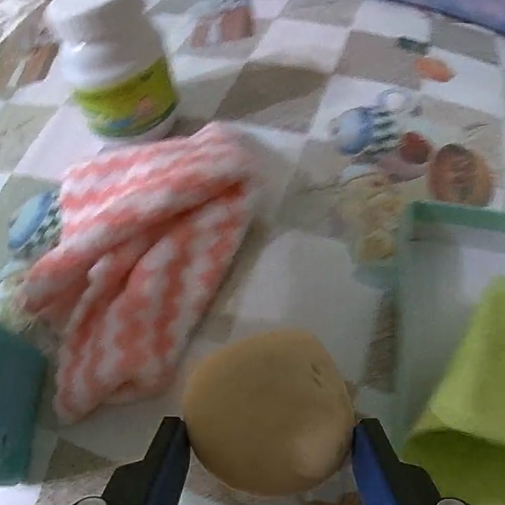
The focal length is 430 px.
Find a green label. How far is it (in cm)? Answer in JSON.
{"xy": [133, 106], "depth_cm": 19.9}
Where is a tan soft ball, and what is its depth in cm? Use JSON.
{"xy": [267, 409], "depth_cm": 10.9}
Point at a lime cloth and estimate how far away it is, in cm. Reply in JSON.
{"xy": [486, 419], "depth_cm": 12.9}
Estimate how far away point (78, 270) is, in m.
0.171
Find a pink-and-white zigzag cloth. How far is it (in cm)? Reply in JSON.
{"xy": [155, 219], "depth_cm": 17.7}
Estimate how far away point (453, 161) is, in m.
0.218
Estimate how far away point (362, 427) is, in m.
0.112
